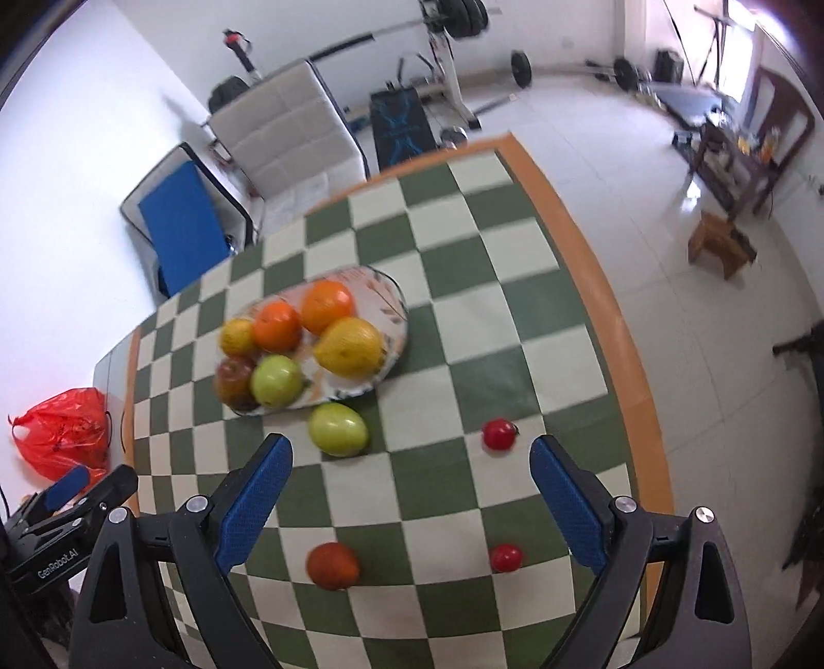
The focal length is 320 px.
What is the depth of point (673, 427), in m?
0.779
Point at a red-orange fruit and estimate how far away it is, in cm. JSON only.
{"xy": [332, 565], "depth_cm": 24.8}
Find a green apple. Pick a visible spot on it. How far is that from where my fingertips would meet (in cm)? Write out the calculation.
Where the fingertips would meet: at (411, 436), depth ≈ 12.9 cm
Green apple: at (338, 429), depth ≈ 28.8 cm
Forward = object depth − fingertip depth = 28.8 − 12.9 = 15.9 cm
Right of the fingertips ≈ -6.8 cm
Down from the fingertips ≈ 4.0 cm
Straight-line distance = √(forward² + right² + down²) = √(15.9² + (-6.8)² + 4.0²) = 17.7 cm
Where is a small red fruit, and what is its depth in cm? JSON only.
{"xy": [499, 434], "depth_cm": 27.1}
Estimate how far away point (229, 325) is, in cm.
35.2
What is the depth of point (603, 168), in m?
1.148
